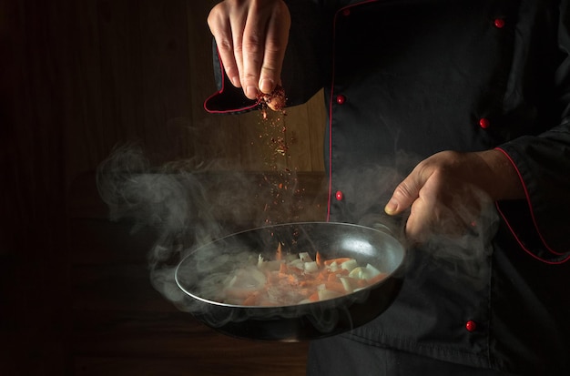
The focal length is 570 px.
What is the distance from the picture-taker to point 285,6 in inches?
37.4

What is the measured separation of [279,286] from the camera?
35.1 inches

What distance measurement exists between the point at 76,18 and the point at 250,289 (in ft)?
3.91

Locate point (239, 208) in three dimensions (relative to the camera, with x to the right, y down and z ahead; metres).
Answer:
(-0.14, 0.06, 1.72)

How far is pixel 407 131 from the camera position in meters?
1.04

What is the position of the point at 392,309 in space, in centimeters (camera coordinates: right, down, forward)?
(20, 23, 106)

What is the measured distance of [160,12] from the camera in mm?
1724

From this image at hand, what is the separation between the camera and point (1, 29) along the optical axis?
1584 mm

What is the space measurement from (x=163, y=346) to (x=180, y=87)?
81 centimetres

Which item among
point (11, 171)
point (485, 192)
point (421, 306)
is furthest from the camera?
point (11, 171)

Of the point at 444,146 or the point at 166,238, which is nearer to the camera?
the point at 444,146

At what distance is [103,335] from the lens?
5.90 ft

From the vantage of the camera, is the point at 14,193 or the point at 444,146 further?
the point at 14,193

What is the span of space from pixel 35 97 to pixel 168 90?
0.39 metres

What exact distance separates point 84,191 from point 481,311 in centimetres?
123

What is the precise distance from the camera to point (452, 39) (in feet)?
3.34

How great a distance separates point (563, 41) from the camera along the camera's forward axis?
926 millimetres

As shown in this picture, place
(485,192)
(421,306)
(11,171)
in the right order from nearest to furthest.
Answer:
(485,192) < (421,306) < (11,171)

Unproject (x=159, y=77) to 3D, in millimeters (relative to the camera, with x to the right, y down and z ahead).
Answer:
(-387, -341, 1756)

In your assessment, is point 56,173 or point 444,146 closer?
point 444,146

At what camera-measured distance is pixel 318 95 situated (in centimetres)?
178

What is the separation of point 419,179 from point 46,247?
131cm

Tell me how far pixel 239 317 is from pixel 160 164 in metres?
1.14
